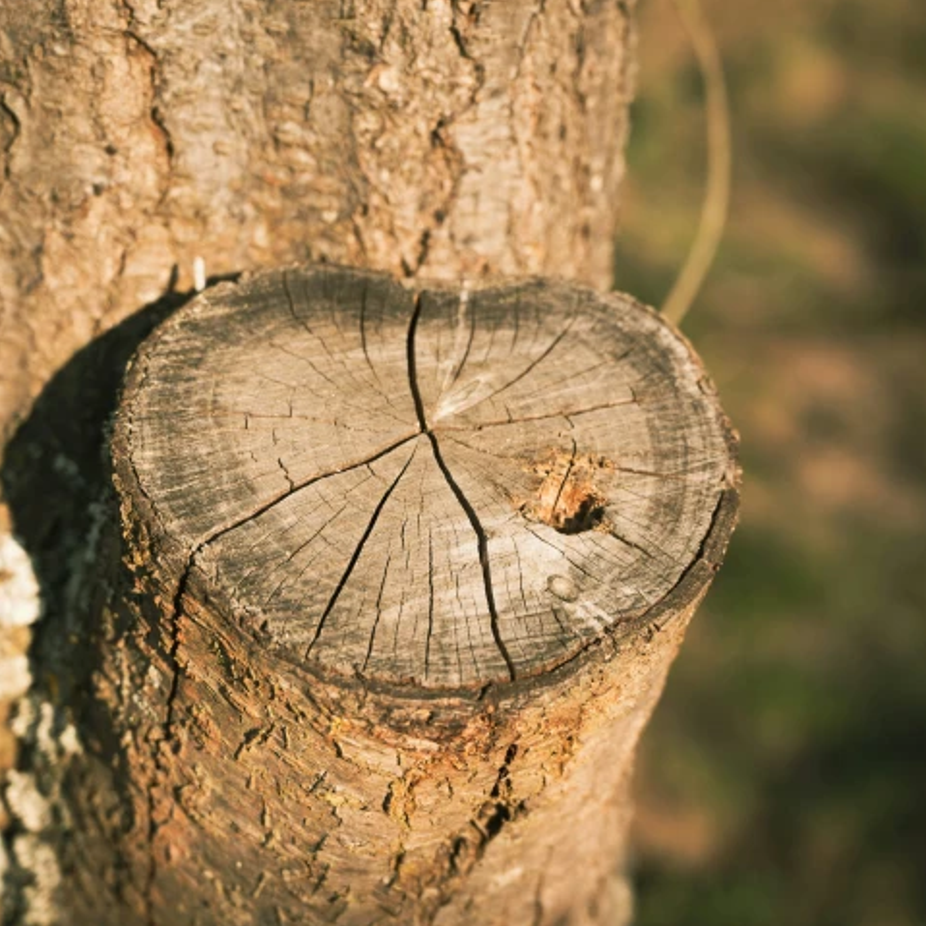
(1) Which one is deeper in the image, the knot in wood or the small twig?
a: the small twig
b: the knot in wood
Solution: a
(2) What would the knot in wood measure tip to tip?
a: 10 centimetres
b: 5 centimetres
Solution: a
